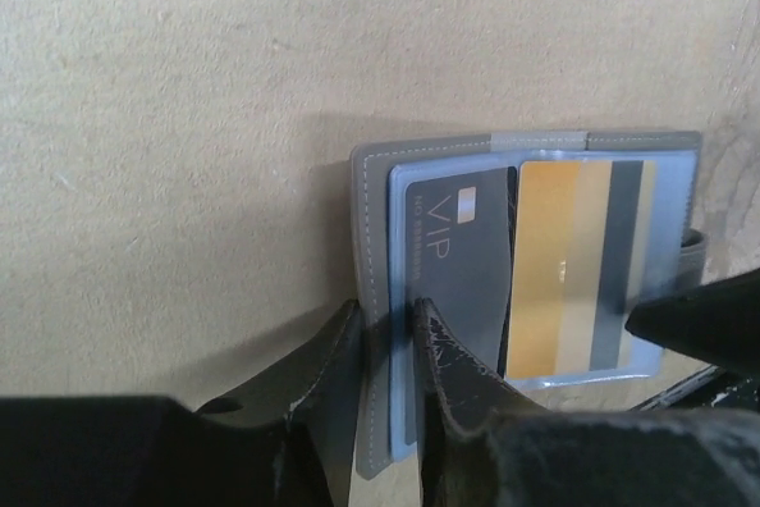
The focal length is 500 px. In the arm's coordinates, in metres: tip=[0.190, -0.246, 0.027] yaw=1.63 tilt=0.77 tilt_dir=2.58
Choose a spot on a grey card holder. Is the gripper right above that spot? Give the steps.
Grey card holder: at (374, 160)
Going straight down, the gripper lands at: (388, 309)
Offset right in the image ≈ -0.005 m
Offset up in the image ≈ 0.044 m
Image right, in the arm's axes = (cos(yaw), sin(yaw)) = (cos(1.63), sin(1.63)) = (-0.059, 0.998)
Image up, in the arm's axes = (-sin(yaw), cos(yaw)) = (-0.998, -0.059)
Move = offset right * image right + offset up * image up = -0.005 * (-0.059, 0.998) + 0.044 * (-0.998, -0.059) = (-0.044, -0.008) m
New position = tip + move = (0.190, -0.246) + (-0.044, -0.008) = (0.146, -0.254) m
Distance to move = sqrt((-0.044)^2 + (-0.008)^2) = 0.045 m
Lined up (within 0.02 m)? 0.045 >= 0.02, so no
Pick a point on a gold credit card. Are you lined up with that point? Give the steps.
Gold credit card: at (584, 211)
Going straight down, the gripper lands at: (388, 309)
Offset right in the image ≈ 0.077 m
Offset up in the image ≈ 0.022 m
Image right, in the arm's axes = (cos(yaw), sin(yaw)) = (cos(1.63), sin(1.63)) = (-0.059, 0.998)
Image up, in the arm's axes = (-sin(yaw), cos(yaw)) = (-0.998, -0.059)
Move = offset right * image right + offset up * image up = 0.077 * (-0.059, 0.998) + 0.022 * (-0.998, -0.059) = (-0.026, 0.076) m
New position = tip + move = (0.190, -0.246) + (-0.026, 0.076) = (0.164, -0.170) m
Distance to move = sqrt((-0.026)^2 + 0.076^2) = 0.080 m
Lined up (within 0.02 m)? 0.080 >= 0.02, so no
